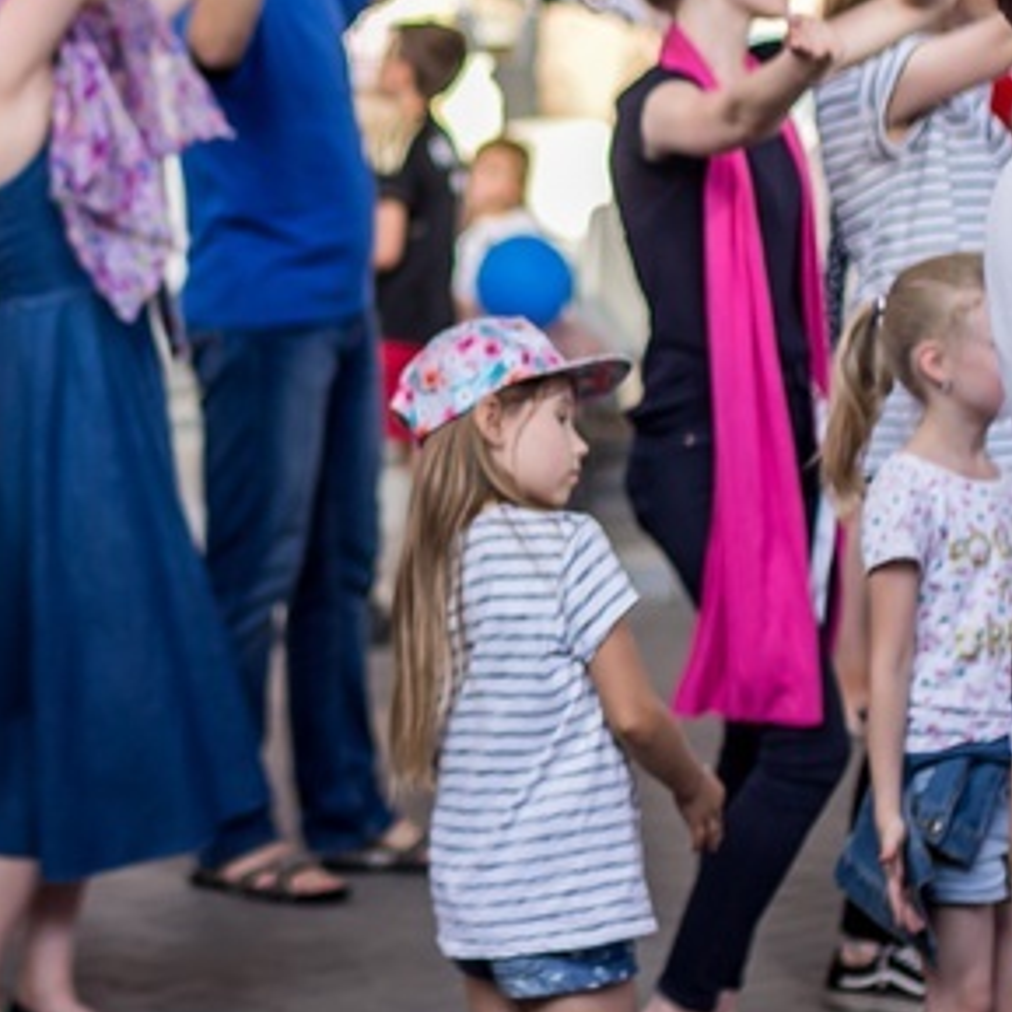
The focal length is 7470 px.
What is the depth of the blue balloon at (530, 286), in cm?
1869.0
